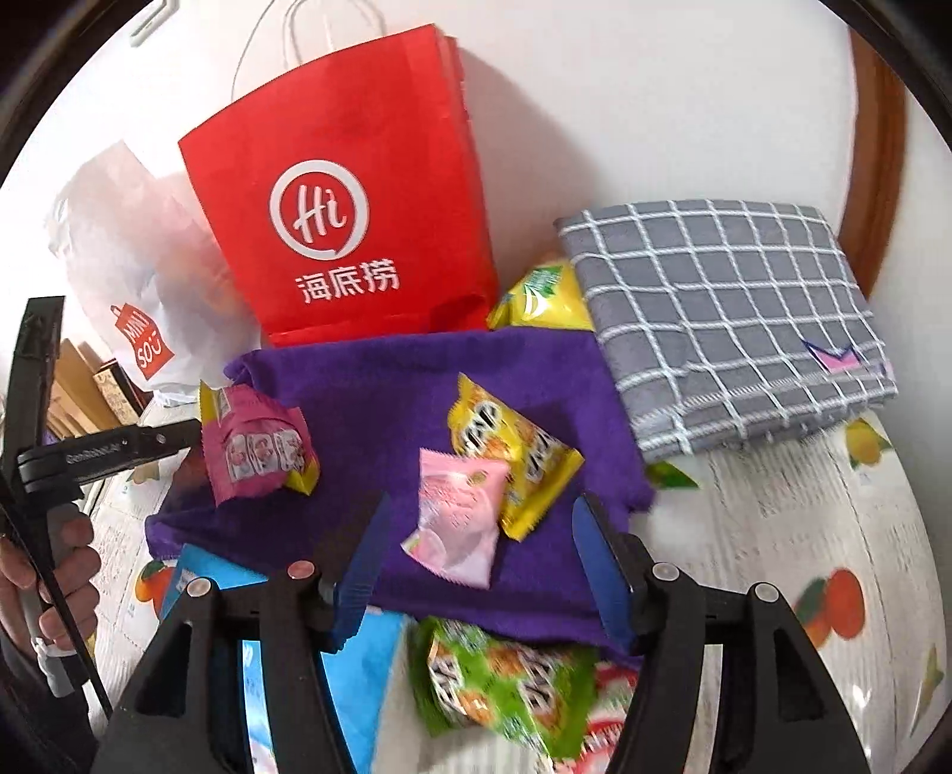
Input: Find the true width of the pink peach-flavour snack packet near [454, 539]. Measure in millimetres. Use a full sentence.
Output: The pink peach-flavour snack packet near [454, 539] is roughly 41 millimeters across.
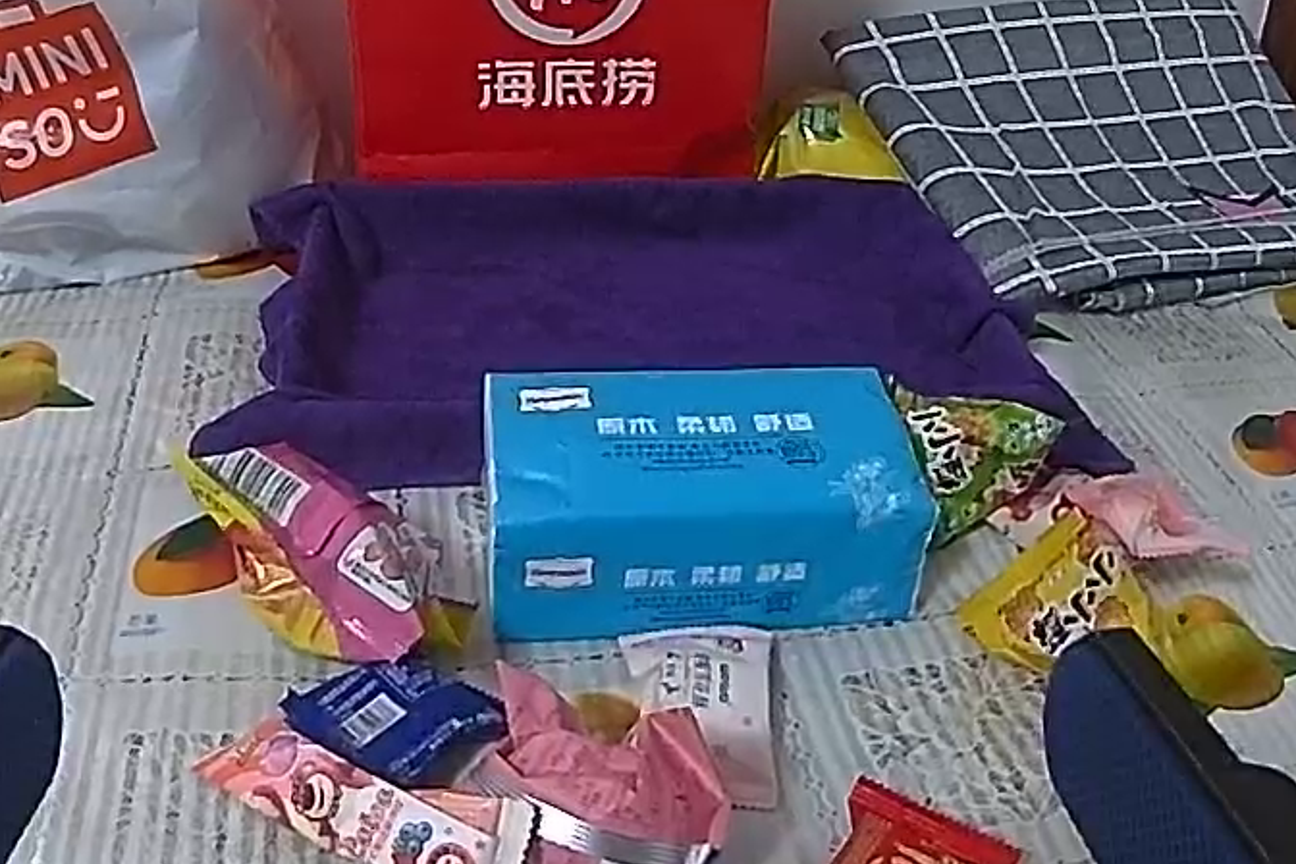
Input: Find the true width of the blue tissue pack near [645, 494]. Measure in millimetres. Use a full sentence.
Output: The blue tissue pack near [645, 494] is roughly 93 millimeters across.
